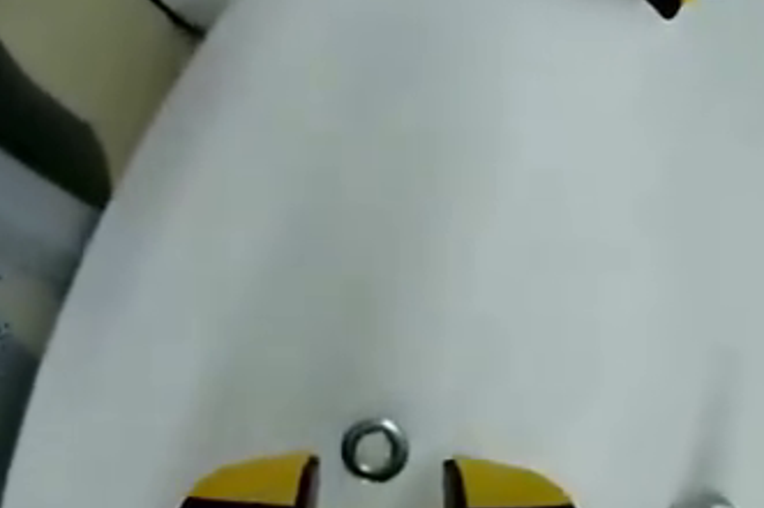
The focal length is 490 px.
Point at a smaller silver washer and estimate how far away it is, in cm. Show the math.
Location: (377, 449)
Edges: (342, 450), (407, 450)
Size in pixels = 407 - 342 = 65 px
True size ≈ 1.9 cm
Distance = focal length * true size / size in pixels = 490 * 1.9 / 65 = 14.3 cm
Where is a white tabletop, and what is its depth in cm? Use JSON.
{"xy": [527, 195], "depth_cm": 15.8}
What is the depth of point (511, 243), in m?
0.153
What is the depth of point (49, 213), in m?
0.149
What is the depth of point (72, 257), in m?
0.159
